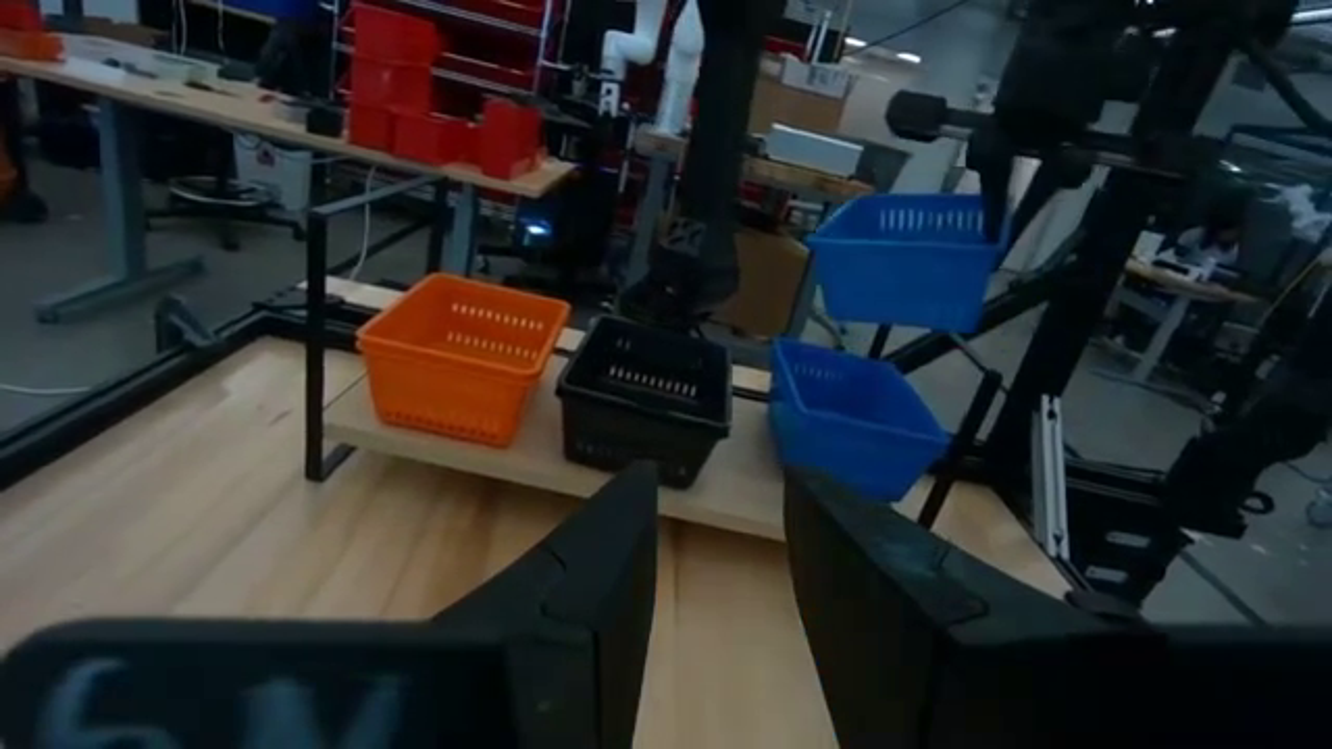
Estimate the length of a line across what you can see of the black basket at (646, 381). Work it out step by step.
Real size ≈ 11.3 cm
Edges: (561, 382), (728, 424)
Size in the image = √((728 − 561)² + (424 − 382)²) = 172 px
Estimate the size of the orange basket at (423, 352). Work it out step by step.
Real size ≈ 11.3 cm
Edges: (358, 335), (541, 377)
Size in the image = √((541 − 358)² + (377 − 335)²) = 188 px
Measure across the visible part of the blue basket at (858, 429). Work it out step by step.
Real size ≈ 12.8 cm
Edges: (771, 405), (945, 446)
Size in the image = √((945 − 771)² + (446 − 405)²) = 179 px
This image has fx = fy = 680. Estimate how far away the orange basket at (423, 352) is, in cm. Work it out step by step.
Distance from the camera = focal length × real size / size in the image = 680 × 11.3 / 188 = 40.9 cm
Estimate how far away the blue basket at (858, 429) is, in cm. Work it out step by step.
Distance from the camera = focal length × real size / size in the image = 680 × 12.8 / 179 = 48.6 cm
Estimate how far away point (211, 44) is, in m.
3.621
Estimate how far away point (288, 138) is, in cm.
196.9
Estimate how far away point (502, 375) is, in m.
0.416
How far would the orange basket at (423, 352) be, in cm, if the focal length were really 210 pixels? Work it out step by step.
Distance from the camera = focal length × real size / size in the image = 210 × 11.3 / 188 = 12.6 cm
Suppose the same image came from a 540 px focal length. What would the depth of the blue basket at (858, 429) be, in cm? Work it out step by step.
Distance from the camera = focal length × real size / size in the image = 540 × 12.8 / 179 = 38.6 cm
